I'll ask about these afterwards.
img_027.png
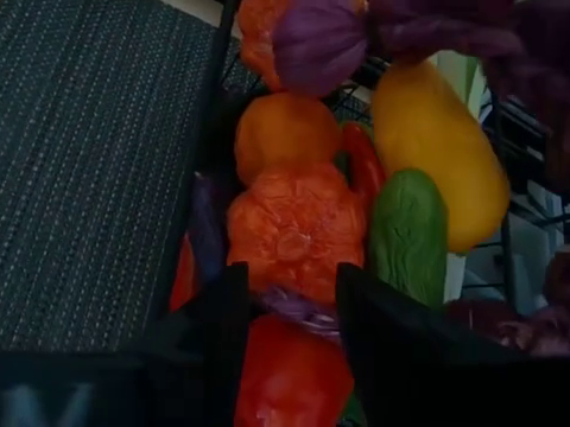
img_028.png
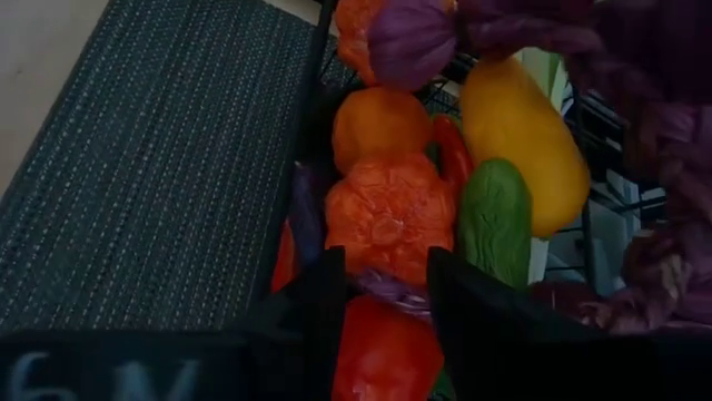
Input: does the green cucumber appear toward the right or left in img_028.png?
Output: right
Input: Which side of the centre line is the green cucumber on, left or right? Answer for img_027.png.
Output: right
